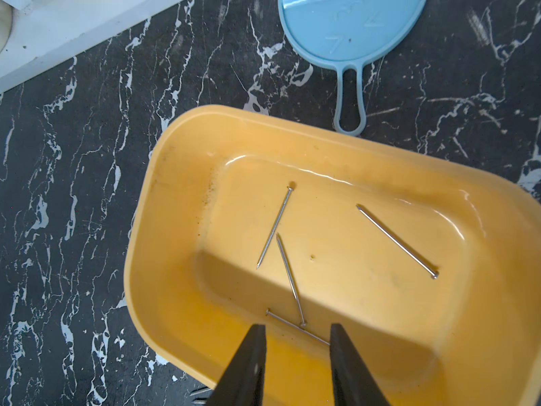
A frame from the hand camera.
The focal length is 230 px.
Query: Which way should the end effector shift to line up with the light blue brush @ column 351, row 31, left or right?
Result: right
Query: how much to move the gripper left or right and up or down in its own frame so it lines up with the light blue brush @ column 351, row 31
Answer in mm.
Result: 44 millimeters right, then 125 millimeters up
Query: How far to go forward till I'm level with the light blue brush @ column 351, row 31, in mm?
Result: 173 millimeters
